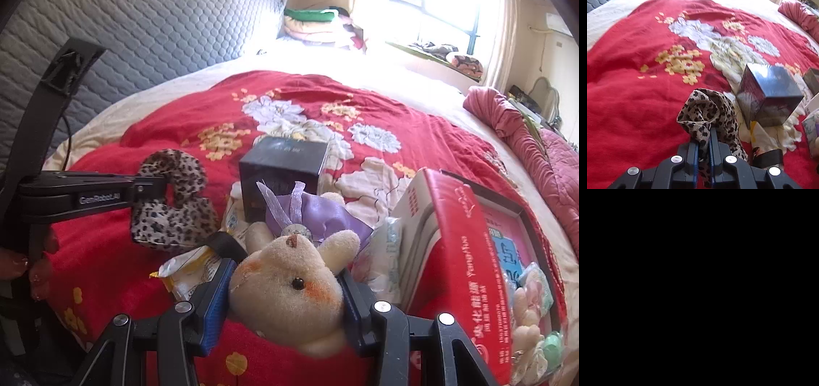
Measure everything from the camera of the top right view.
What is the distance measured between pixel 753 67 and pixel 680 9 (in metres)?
0.378

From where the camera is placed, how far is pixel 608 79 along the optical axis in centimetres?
19.5

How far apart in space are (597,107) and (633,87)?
6.2cm

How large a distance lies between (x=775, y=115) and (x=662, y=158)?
163 millimetres

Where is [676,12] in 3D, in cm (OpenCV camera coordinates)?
(-9.0, -27.4, 40.8)

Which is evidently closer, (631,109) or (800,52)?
(631,109)

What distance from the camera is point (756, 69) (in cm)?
19.5

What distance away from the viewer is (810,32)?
2.474 feet

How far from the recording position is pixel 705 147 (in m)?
0.098

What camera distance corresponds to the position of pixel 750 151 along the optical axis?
17.3 centimetres

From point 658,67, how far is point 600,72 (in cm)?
11.3

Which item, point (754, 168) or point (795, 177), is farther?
point (795, 177)

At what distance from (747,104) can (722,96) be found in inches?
3.54

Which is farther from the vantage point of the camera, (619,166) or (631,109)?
(631,109)

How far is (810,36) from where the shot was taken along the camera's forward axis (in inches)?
29.92

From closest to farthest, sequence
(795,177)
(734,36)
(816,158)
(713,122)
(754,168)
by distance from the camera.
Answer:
(754,168) < (713,122) < (795,177) < (816,158) < (734,36)

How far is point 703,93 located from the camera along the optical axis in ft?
0.395

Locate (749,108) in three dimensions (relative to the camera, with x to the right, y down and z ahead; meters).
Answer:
(0.067, 0.020, 0.196)

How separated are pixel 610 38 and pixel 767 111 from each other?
331 millimetres

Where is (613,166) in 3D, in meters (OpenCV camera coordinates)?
(-0.101, 0.081, 0.119)

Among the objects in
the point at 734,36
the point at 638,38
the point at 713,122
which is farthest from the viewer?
the point at 734,36

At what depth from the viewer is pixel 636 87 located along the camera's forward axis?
7.42 inches

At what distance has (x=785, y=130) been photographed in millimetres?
202
